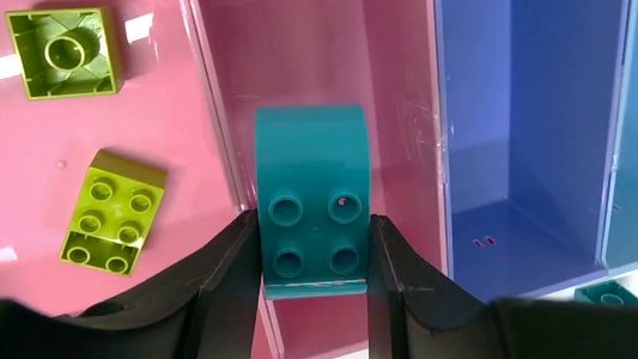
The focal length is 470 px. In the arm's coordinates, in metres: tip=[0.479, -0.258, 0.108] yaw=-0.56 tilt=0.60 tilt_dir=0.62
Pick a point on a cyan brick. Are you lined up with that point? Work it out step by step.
Cyan brick: pixel (310, 200)
Where the gripper would land if lowered vertically: (309, 224)
Gap right in the picture ≈ -0.002 m
Gap up in the picture ≈ 0.014 m
Picture right, in the arm's axes = (cos(yaw), sin(yaw)) = (cos(-0.56), sin(-0.56)) = (0.847, -0.531)
Picture up, in the arm's axes = (-sin(yaw), cos(yaw)) = (0.531, 0.847)
Move = gap right × picture right + gap up × picture up = -0.002 × (0.847, -0.531) + 0.014 × (0.531, 0.847) = (0.006, 0.013) m
Goal = tip + move = (0.479, -0.258) + (0.006, 0.013) = (0.485, -0.245) m
Distance to move = √(0.006² + 0.013²) = 0.014 m
Lined up (within 0.02 m)? 0.014 < 0.02, so yes
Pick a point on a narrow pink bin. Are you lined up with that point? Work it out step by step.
Narrow pink bin: pixel (303, 12)
Where the gripper would land if lowered vertically: (309, 224)
Gap right in the picture ≈ 0.016 m
Gap up in the picture ≈ 0.063 m
Picture right, in the arm's axes = (cos(yaw), sin(yaw)) = (cos(-0.56), sin(-0.56)) = (0.847, -0.531)
Picture up, in the arm's axes = (-sin(yaw), cos(yaw)) = (0.531, 0.847)
Move = gap right × picture right + gap up × picture up = 0.016 × (0.847, -0.531) + 0.063 × (0.531, 0.847) = (0.047, 0.045) m
Goal = tip + move = (0.479, -0.258) + (0.047, 0.045) = (0.526, -0.213) m
Distance to move = √(0.047² + 0.045²) = 0.065 m
Lined up (within 0.02 m)? 0.065 ≥ 0.02, so no
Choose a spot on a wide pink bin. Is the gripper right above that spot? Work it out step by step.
Wide pink bin: pixel (17, 156)
Where the gripper would land if lowered vertically: (309, 224)
Gap right in the picture ≈ -0.111 m
Gap up in the picture ≈ 0.005 m
Picture right, in the arm's axes = (cos(yaw), sin(yaw)) = (cos(-0.56), sin(-0.56)) = (0.847, -0.531)
Picture up, in the arm's axes = (-sin(yaw), cos(yaw)) = (0.531, 0.847)
Move = gap right × picture right + gap up × picture up = -0.111 × (0.847, -0.531) + 0.005 × (0.531, 0.847) = (-0.091, 0.063) m
Goal = tip + move = (0.479, -0.258) + (-0.091, 0.063) = (0.388, -0.195) m
Distance to move = √((-0.091)² + 0.063²) = 0.111 m
Lined up (within 0.02 m)? 0.111 ≥ 0.02, so no
